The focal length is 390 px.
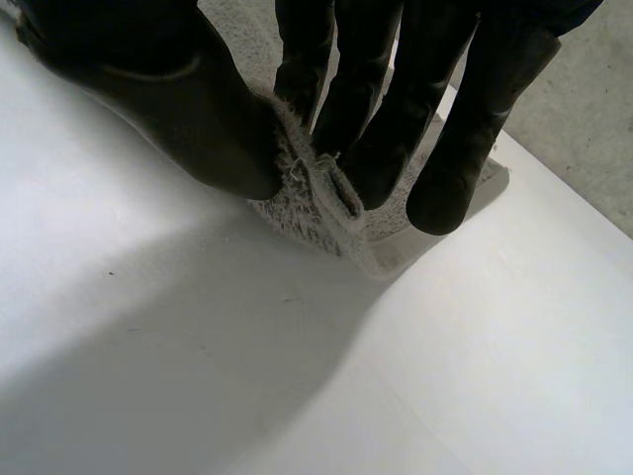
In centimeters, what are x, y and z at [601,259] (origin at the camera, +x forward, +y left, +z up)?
(45.1, -33.8, -3.0)

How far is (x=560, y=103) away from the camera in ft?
1.795

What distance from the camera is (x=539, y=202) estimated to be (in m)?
0.471

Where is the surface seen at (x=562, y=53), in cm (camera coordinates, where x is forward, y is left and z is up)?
(52.6, -34.0, 24.6)

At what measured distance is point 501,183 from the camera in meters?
0.449

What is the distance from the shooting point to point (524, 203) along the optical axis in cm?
44.9

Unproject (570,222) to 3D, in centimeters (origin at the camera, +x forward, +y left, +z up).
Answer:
(48.0, -32.0, 1.5)

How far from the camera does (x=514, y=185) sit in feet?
1.537

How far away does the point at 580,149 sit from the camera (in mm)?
554

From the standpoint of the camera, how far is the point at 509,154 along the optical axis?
533 millimetres

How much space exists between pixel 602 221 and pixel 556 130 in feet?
0.473

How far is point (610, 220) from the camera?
1.838ft

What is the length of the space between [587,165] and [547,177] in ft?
0.232

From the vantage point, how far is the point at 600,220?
0.539m
